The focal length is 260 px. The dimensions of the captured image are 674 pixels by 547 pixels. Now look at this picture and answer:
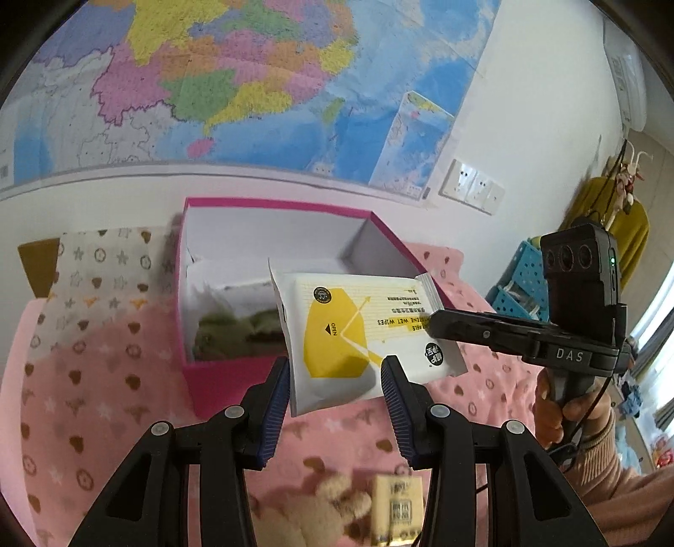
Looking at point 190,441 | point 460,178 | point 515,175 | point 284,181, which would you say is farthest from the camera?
point 515,175

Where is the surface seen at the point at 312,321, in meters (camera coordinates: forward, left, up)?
(0.134, 0.013, -0.015)

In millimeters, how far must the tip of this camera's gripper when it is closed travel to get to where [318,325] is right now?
21

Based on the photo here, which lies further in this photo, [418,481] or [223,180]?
[223,180]

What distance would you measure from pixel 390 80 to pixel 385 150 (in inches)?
4.80

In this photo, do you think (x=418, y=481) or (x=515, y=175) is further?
(x=515, y=175)

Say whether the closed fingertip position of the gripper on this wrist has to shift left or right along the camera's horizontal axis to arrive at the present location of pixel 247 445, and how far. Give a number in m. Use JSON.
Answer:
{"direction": "left", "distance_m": 0.026}

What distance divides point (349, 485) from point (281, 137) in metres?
0.402

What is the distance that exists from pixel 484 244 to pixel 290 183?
59.6cm

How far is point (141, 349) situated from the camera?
216 millimetres

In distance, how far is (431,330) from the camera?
0.531ft

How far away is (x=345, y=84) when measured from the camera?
10.66 inches

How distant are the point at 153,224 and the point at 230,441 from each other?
35.6 cm

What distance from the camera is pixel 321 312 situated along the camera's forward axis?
5.48 inches

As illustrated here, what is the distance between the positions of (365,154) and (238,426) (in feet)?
1.305

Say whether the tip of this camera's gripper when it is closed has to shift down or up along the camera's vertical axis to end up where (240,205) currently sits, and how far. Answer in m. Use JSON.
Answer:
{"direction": "up", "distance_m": 0.149}

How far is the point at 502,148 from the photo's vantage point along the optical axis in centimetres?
44.6

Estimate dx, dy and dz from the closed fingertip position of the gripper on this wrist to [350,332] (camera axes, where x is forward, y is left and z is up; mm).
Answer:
(7, -7, 14)

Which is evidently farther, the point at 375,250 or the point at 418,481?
the point at 375,250

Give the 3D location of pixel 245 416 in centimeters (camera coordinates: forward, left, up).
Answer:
(7.2, 2.9, -3.9)

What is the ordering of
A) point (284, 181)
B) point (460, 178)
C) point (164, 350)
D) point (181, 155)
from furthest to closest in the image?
point (460, 178)
point (284, 181)
point (181, 155)
point (164, 350)

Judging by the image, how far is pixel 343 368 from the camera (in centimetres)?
12.5

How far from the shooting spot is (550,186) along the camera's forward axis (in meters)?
0.625

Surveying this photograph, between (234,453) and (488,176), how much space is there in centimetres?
66.0

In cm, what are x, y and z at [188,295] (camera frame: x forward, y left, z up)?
(28.6, 18.6, -0.2)

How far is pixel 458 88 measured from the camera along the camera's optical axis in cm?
31.7

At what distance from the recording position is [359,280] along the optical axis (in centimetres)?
16.2
